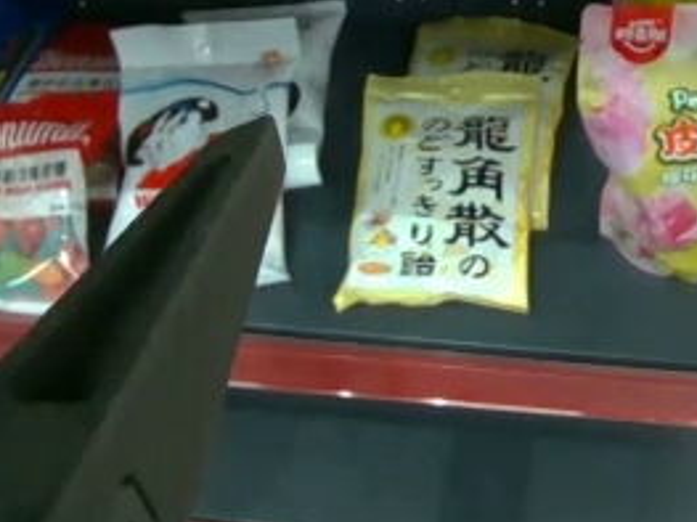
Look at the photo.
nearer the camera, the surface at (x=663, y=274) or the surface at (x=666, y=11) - the surface at (x=666, y=11)
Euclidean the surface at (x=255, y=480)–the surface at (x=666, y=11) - 725 millimetres
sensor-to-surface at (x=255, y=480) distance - 1012 millimetres
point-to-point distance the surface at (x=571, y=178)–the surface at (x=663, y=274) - 104 millimetres
